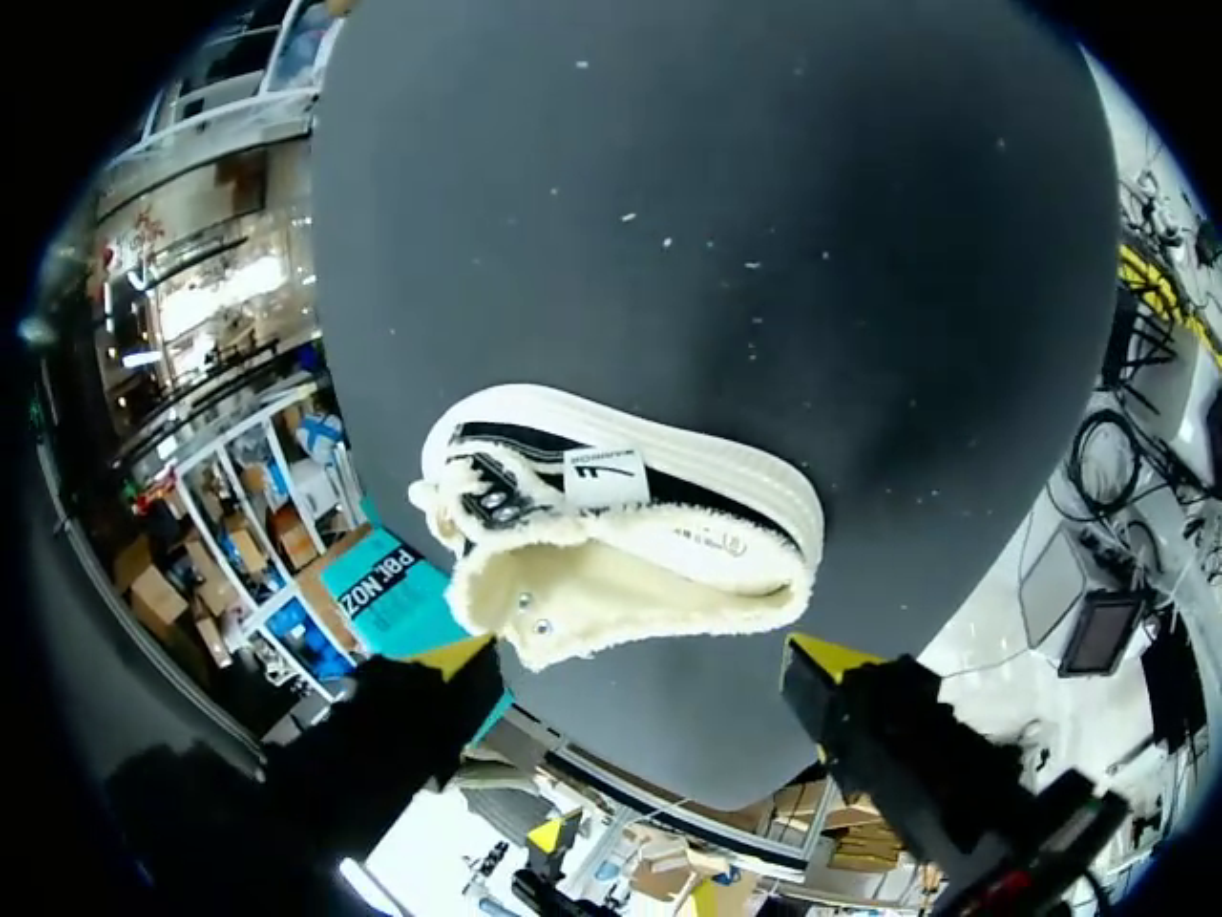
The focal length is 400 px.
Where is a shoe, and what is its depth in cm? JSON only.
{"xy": [600, 526], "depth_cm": 15.2}
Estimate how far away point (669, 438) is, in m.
0.191
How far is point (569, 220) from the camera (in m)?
0.165
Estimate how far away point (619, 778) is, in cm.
108.9
